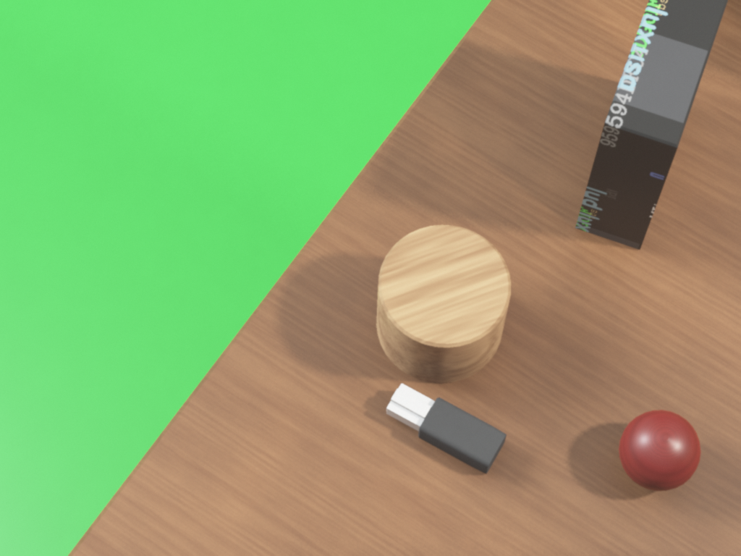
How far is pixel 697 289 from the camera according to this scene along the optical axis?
72.7cm

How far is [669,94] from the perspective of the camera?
65.8 cm

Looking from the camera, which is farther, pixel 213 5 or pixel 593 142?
pixel 213 5

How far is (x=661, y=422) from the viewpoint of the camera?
2.212 feet

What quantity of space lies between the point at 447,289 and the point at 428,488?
77mm

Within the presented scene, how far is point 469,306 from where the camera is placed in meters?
0.678

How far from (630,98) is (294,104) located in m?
1.167

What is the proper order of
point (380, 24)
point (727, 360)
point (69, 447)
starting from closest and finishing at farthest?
point (727, 360)
point (69, 447)
point (380, 24)

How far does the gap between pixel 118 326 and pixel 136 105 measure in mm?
236

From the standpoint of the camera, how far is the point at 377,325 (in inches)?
28.04

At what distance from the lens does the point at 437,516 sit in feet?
2.260

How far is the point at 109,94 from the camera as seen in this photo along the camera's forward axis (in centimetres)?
180.8

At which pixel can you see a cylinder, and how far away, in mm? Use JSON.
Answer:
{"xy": [442, 303], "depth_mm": 679}

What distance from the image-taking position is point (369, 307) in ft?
2.369

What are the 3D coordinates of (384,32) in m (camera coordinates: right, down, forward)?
(0.014, -0.248, 1.840)

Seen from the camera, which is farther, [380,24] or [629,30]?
[380,24]

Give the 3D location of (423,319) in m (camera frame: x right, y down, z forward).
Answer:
(0.020, 0.015, 0.676)

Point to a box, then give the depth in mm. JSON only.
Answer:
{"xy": [648, 118], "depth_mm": 654}

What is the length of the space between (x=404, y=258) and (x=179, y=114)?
3.751 ft
